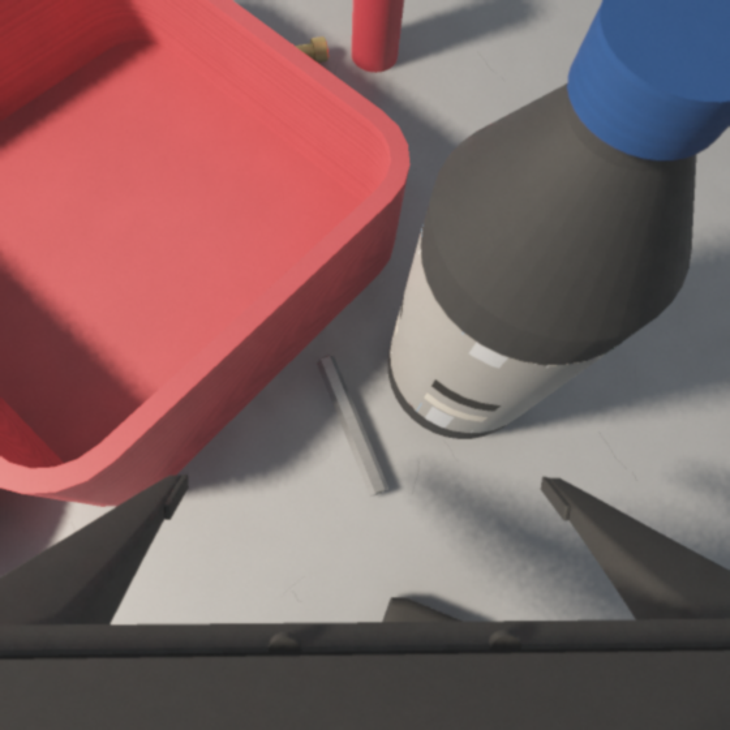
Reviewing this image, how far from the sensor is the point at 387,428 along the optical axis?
0.783ft

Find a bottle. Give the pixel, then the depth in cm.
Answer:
[563, 220], 10.8 cm

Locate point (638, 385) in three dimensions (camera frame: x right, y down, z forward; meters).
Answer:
(0.130, 0.010, 0.251)

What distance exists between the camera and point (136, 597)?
0.693 ft

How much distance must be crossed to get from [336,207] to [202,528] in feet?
0.55

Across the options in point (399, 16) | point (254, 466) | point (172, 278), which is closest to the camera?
point (254, 466)

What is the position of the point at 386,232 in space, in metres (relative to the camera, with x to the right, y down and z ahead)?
(0.009, -0.057, 0.230)

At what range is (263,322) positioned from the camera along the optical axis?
0.625ft

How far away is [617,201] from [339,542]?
17.0cm

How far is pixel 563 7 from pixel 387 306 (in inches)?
9.36

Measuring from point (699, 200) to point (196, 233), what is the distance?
0.27 metres

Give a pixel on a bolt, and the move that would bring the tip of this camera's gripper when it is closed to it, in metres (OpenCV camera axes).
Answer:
(316, 50), offset (-0.028, -0.211, 0.138)

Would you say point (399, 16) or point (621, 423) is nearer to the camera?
point (621, 423)

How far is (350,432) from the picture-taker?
0.753 ft

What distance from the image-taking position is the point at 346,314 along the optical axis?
0.26m

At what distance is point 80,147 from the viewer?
0.904 feet

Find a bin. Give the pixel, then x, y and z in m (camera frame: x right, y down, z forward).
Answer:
[168, 230], at (-0.097, -0.067, 0.262)

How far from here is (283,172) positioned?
0.28 metres

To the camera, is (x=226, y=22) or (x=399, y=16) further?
(x=399, y=16)

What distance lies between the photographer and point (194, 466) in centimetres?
22.9
